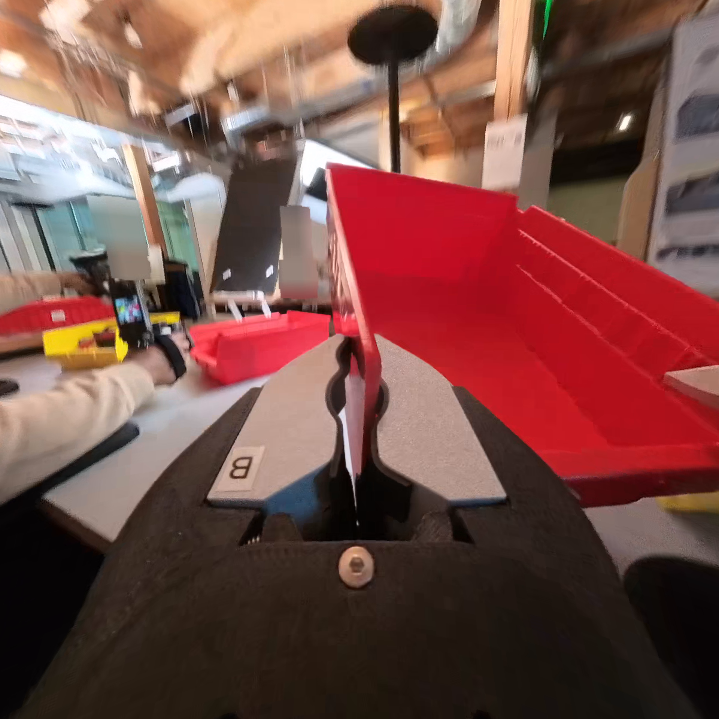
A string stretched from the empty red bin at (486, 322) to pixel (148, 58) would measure 5536 mm.
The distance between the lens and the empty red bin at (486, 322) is 311 mm.
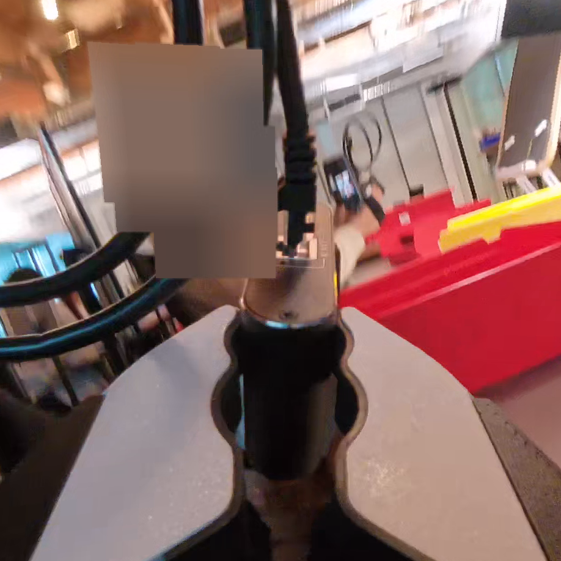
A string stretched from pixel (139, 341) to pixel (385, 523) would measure 2582 mm.
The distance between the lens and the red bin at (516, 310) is 425 mm.
